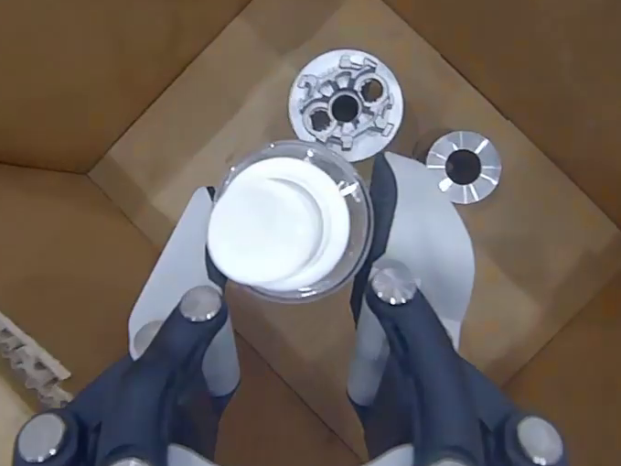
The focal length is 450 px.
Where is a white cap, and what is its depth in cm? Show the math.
Location: (276, 233)
Edges: (212, 210), (347, 237)
Span in pixels = sqrt((347 - 212)^2 + (237 - 210)^2) = 138 px
Actual span: about 3.0 cm
Distance from the camera = focal length * actual span / span in pixels = 450 * 3.0 / 138 = 9.8 cm
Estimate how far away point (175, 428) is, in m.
0.074
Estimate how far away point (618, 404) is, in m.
0.196
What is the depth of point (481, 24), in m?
0.217
